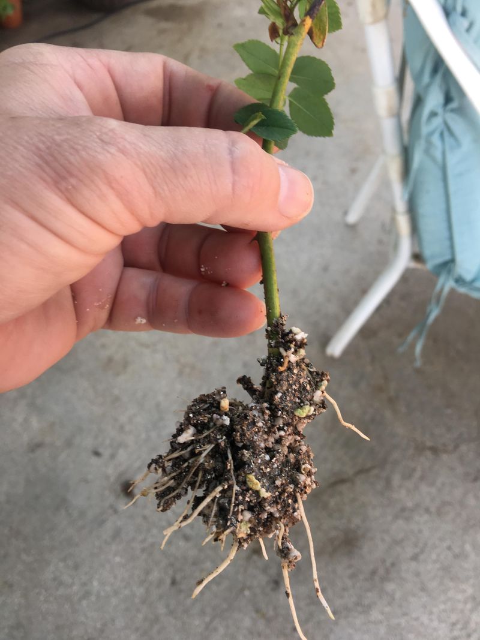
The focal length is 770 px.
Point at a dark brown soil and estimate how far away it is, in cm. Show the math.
Location: (248, 451)
Edges: (207, 528), (305, 336)
Size in pixels = sqrt((305 - 207)^2 + (528 - 336)^2) = 216 px
Real size: about 5.7 cm
Depth = focal length * real size / size in pixels = 770 * 5.7 / 216 = 20.3 cm
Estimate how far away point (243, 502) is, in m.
0.20
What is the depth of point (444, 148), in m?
0.25
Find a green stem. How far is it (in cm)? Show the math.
Location: (269, 149)
Edges: (269, 351), (308, 15)
Size in pixels = sqrt((308 - 269)^2 + (351 - 15)^2) = 338 px
Real size: about 9.4 cm
Depth = focal length * real size / size in pixels = 770 * 9.4 / 338 = 21.4 cm
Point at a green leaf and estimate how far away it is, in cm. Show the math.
Location: (269, 122)
Edges: (237, 111), (296, 132)
Size in pixels = sqrt((296 - 237)^2 + (132 - 111)^2) = 63 px
Real size: about 1.7 cm
Depth = focal length * real size / size in pixels = 770 * 1.7 / 63 = 20.8 cm
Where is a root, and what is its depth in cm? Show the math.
Location: (312, 557)
Edges: (297, 493), (332, 619)
Size in pixels = sqrt((332 - 297)^2 + (619 - 493)^2) = 131 px
Real size: about 3.4 cm
Depth = focal length * real size / size in pixels = 770 * 3.4 / 131 = 20.0 cm
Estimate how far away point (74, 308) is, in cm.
26.4
